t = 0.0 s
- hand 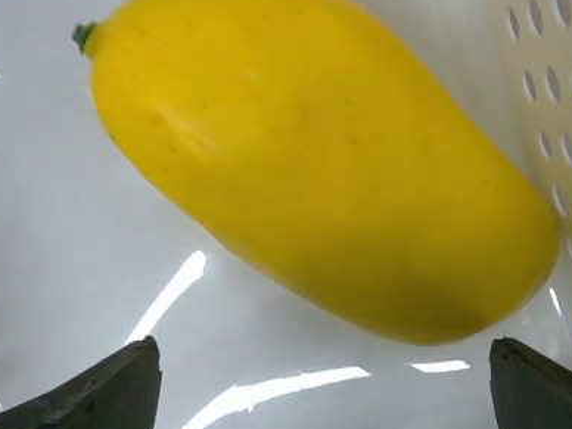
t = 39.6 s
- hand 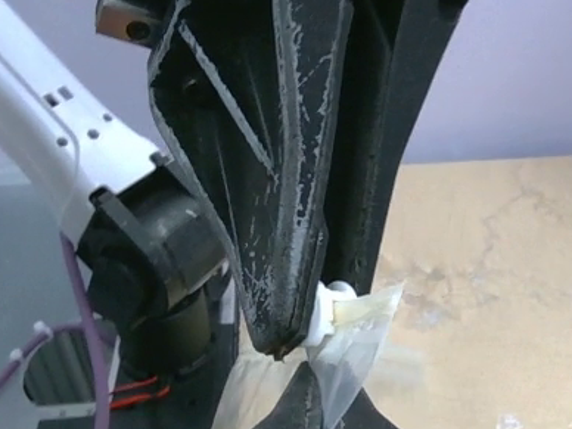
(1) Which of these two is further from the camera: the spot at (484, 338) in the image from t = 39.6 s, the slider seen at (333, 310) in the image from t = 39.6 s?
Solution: spot at (484, 338) in the image from t = 39.6 s
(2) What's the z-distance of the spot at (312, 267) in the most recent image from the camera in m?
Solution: 0.128
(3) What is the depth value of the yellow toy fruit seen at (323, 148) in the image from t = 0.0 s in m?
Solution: 0.130
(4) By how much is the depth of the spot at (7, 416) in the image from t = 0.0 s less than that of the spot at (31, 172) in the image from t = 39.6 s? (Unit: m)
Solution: 0.284
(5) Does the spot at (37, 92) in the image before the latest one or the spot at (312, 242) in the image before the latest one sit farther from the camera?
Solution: spot at (37, 92) in the image before the latest one
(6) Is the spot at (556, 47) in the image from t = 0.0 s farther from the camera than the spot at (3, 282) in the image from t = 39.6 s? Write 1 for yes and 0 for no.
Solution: 0
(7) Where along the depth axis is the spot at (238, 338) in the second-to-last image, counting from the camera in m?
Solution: 0.192
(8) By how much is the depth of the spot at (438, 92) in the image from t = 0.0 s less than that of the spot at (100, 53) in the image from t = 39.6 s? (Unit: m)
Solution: 0.507
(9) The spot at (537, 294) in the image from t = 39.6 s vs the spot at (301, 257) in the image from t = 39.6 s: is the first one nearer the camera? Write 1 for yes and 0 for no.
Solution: 0
